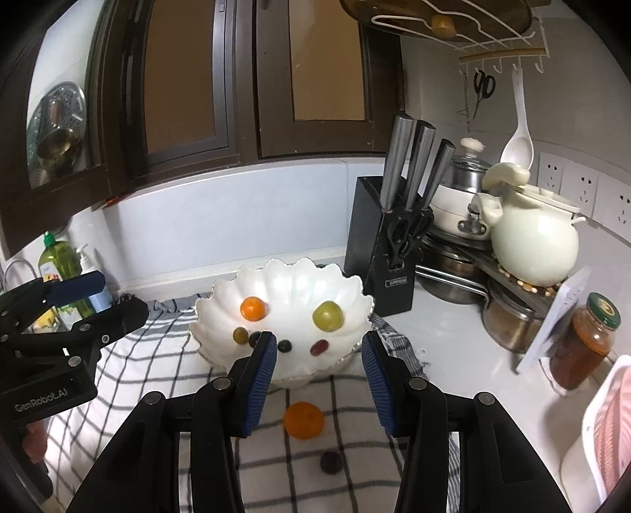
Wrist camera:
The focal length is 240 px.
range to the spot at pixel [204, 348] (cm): 29.3
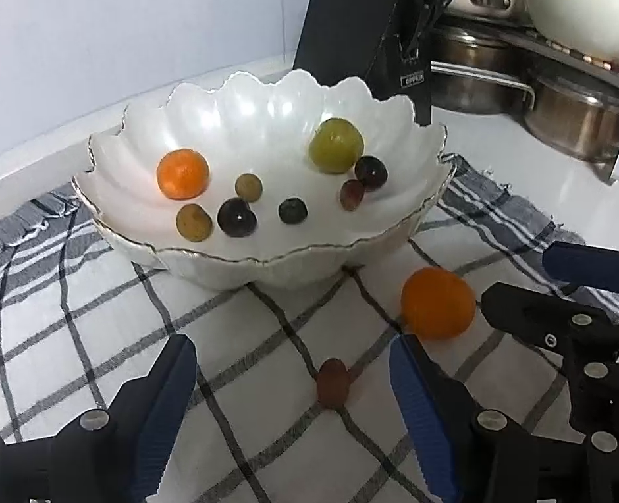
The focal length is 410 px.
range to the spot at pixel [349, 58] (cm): 38.0
